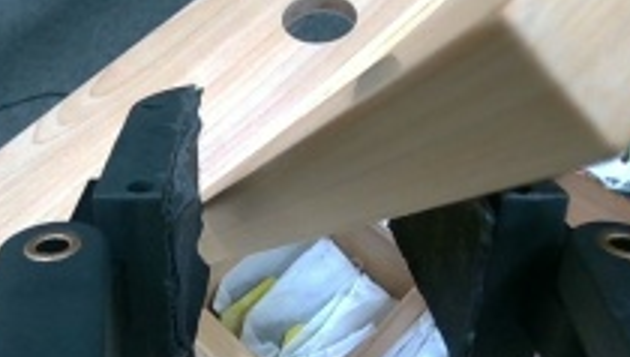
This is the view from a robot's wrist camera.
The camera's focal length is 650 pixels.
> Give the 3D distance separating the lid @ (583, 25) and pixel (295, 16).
approximately 40.1 cm
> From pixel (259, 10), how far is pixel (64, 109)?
approximately 14.8 cm
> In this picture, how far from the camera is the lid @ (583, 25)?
approximately 5.2 cm
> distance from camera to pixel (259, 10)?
approximately 44.4 cm
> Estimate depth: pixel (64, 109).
approximately 39.9 cm
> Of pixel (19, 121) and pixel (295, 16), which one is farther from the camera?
pixel (19, 121)
